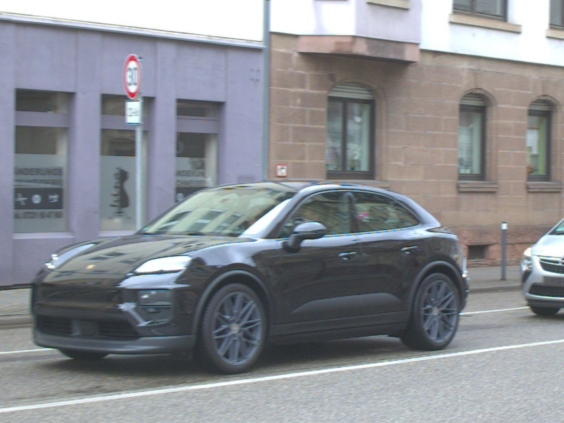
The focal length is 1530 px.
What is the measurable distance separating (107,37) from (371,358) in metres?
9.17

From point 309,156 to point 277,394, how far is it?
14450 mm

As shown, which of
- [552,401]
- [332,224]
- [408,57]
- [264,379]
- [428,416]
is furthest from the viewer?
[408,57]

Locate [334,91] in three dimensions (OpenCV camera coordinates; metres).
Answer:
(0.90, -2.05, 26.19)

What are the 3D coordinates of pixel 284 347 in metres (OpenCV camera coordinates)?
(0.02, 1.16, 13.03)

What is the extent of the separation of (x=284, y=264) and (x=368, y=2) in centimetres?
1351

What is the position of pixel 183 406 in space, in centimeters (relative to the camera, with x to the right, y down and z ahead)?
(-71, 138, 1087)

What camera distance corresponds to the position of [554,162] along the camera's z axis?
107ft

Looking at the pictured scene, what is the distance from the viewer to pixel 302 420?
34.2 ft

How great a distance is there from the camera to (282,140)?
82.8 ft

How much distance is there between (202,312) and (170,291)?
1.02ft

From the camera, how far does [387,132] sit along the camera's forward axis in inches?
1094

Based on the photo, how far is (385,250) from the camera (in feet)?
45.4

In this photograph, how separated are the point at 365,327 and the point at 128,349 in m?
2.47

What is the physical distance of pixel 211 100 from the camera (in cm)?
2374

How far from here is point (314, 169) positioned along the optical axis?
84.6 ft

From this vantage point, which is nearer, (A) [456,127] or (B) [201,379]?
(B) [201,379]

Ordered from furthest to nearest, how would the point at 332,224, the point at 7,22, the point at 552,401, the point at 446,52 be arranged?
1. the point at 446,52
2. the point at 7,22
3. the point at 332,224
4. the point at 552,401

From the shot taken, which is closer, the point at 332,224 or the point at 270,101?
the point at 332,224

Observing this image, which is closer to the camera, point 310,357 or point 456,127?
point 310,357

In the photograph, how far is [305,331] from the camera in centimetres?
1321

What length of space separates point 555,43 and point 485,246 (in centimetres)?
474

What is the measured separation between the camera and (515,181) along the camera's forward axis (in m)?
30.6
